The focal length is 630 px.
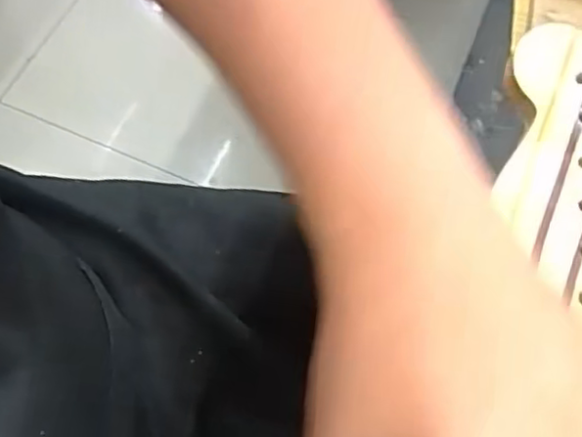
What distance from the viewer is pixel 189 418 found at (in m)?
0.472

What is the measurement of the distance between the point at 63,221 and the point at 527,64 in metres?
0.343

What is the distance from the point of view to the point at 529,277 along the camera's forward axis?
21.1 centimetres

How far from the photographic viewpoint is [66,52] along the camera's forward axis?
149.3 cm

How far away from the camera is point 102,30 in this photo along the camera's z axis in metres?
1.478

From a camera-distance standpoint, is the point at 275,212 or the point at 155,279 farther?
the point at 275,212

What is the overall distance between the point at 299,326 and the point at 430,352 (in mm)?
332

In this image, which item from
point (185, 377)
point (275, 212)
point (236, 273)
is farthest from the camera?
point (275, 212)

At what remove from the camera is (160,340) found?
1.600ft

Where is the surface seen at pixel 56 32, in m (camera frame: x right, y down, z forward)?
(-0.506, -0.394, 1.474)

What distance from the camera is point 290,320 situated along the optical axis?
20.63 inches

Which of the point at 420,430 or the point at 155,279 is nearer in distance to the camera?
the point at 420,430

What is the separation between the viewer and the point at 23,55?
149.6 cm

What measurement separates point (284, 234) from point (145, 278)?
143 millimetres

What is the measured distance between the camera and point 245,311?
0.519 m

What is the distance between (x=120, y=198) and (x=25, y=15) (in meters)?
1.093

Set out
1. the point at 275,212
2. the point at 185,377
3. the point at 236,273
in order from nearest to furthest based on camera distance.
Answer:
the point at 185,377 < the point at 236,273 < the point at 275,212

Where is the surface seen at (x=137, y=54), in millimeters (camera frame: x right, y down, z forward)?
(-341, -361, 1508)

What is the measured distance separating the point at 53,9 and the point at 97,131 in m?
0.271

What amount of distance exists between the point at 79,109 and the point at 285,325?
3.892 feet

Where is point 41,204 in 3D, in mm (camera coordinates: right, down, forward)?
(-186, -7, 494)

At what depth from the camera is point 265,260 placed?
1.822 feet
